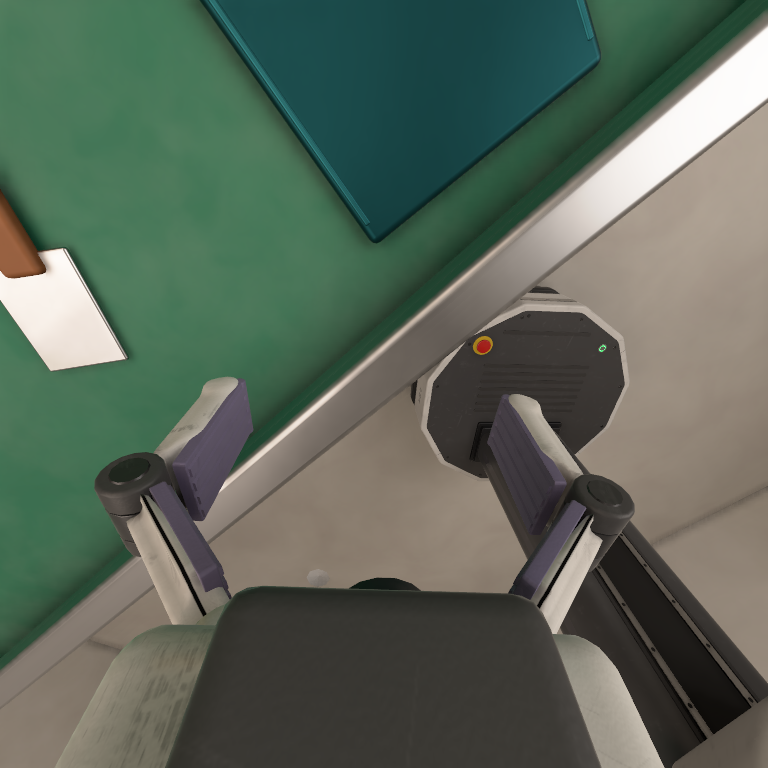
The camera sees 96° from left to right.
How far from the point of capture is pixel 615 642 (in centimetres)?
48.9

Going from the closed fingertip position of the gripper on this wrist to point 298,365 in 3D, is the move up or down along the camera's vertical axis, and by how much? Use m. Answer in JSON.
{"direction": "up", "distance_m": 0.022}

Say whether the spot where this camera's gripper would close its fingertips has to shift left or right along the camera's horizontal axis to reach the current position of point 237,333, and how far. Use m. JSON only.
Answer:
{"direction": "left", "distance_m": 0.078}

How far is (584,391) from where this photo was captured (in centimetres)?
90.9

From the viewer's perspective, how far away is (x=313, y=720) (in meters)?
0.025

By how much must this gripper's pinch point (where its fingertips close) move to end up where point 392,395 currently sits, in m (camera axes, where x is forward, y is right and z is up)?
(0.046, 0.008, 0.004)

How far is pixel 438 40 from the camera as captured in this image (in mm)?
133

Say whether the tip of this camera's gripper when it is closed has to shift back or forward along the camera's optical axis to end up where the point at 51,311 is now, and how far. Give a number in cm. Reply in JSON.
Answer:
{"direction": "forward", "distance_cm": 3.9}

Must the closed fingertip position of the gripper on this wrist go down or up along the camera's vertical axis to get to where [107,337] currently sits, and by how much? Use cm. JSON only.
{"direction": "up", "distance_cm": 3.5}

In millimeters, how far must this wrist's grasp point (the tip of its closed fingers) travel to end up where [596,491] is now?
77

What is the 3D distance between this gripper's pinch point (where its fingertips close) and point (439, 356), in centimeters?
5.4

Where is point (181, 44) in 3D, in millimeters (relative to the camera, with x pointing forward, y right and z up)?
(133, -79, 132)

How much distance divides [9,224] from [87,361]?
6.9 cm

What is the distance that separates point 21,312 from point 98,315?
0.118 ft

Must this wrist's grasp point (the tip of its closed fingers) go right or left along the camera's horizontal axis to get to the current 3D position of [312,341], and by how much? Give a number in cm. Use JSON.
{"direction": "left", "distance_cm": 3.7}

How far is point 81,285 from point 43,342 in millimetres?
43

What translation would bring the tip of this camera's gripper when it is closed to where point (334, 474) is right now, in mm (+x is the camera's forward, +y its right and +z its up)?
(1183, -186, -337)

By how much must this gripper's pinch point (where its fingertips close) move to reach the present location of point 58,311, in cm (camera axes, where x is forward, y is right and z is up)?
(3.9, -16.2, 4.7)

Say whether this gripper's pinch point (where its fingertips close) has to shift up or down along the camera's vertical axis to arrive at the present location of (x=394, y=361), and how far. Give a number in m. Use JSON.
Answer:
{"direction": "up", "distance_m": 0.022}

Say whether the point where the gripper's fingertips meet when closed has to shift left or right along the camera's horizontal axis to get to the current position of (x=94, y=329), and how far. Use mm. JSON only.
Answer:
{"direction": "left", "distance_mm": 149}
